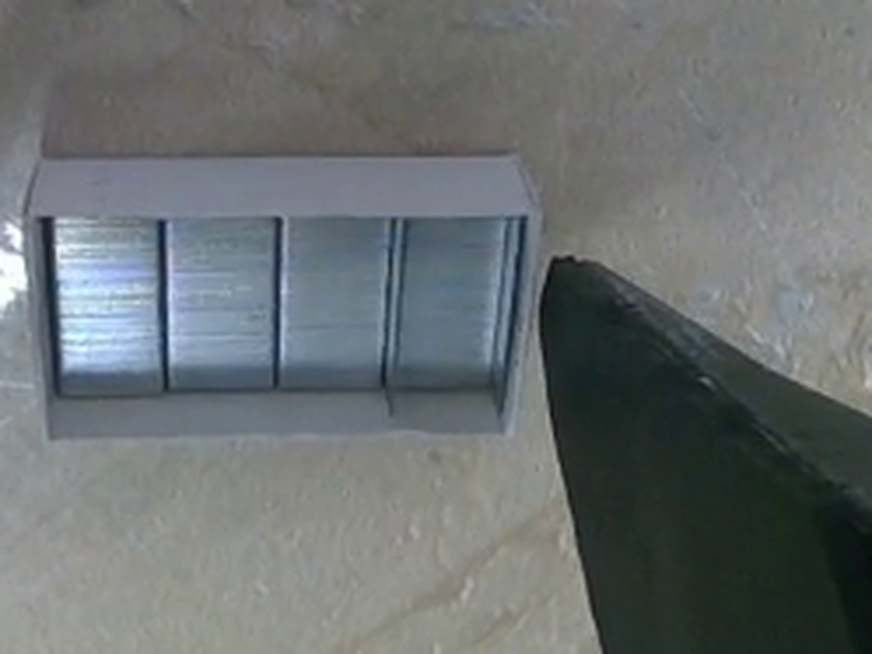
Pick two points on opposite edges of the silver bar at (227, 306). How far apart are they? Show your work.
Real size ≈ 1.2 cm
Opposite edges: (169, 306), (274, 306)
Size in pixels = 274 − 169 = 105 px
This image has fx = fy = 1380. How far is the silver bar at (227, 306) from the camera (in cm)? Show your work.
Depth = focal length × real size ÷ size in pixels = 1380 × 1.2 ÷ 105 = 15.8 cm
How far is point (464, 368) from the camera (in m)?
0.16
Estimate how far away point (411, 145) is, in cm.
15.4
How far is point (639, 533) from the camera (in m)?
0.12
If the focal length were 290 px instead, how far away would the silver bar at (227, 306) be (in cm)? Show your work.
Depth = focal length × real size ÷ size in pixels = 290 × 1.2 ÷ 105 = 3.3 cm
